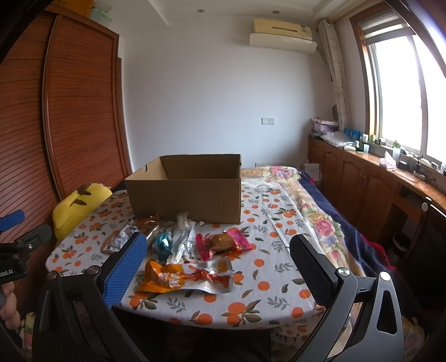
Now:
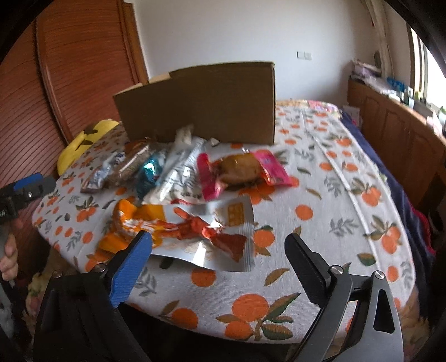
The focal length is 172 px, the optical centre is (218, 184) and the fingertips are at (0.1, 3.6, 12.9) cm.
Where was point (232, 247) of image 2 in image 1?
[223, 281]
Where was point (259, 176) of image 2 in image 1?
[232, 246]
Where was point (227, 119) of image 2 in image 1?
[210, 209]
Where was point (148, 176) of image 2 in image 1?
[165, 247]
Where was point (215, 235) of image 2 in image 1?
[213, 277]
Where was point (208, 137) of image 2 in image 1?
[198, 220]
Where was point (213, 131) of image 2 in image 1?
[200, 215]
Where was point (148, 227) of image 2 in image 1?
[175, 276]
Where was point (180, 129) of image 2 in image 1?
[179, 215]
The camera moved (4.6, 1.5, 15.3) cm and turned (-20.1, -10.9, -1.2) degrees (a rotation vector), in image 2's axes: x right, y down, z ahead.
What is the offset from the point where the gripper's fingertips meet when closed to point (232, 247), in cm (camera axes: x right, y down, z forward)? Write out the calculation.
Match in image 1: (223, 281)
Lens distortion: too large to triangulate
Depth ≈ 13.5 cm
Right of the camera ≈ 1.1 cm
Down from the camera ≈ 5.2 cm
Offset = (right, down, depth) − fingertips = (1.1, 5.2, 13.5) − (0.1, 3.6, 12.9) = (1.0, 1.6, 0.6) cm
Would closing now pinch that exact spot? maybe
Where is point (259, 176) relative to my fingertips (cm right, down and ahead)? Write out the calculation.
Match in image 1: (232, 246)
Lens distortion: small
With the camera's turn undone = (232, 246) rotated by (20.1, 10.9, 1.2) degrees = (264, 185)
Disparity in y = 185 − 176 = 9 px, too small to triangulate
Depth ≈ 18.6 cm
Right of the camera ≈ 4.6 cm
Down from the camera ≈ -0.9 cm
Offset = (right, down, depth) − fingertips = (4.6, -0.9, 18.6) − (0.1, 3.6, 12.9) = (4.5, -4.5, 5.7) cm
Would closing now pinch that exact spot? no
